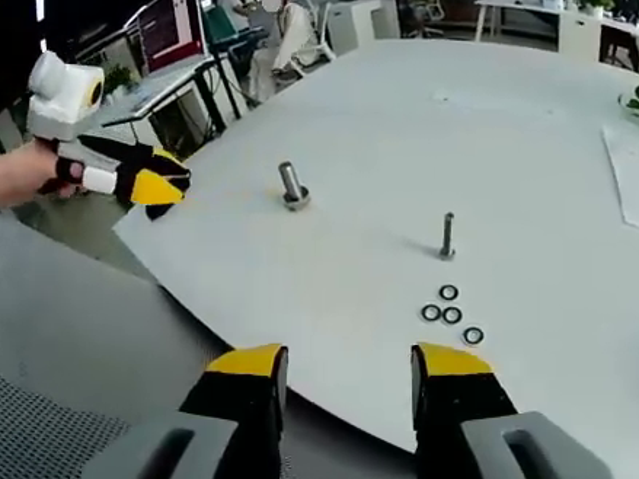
1. Find a white desk. Give the pixel, then the depth in mm.
[533, 114], 445 mm
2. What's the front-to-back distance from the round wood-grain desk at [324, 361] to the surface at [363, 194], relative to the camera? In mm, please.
I can't tell, because I don't see any round wood-grain desk.
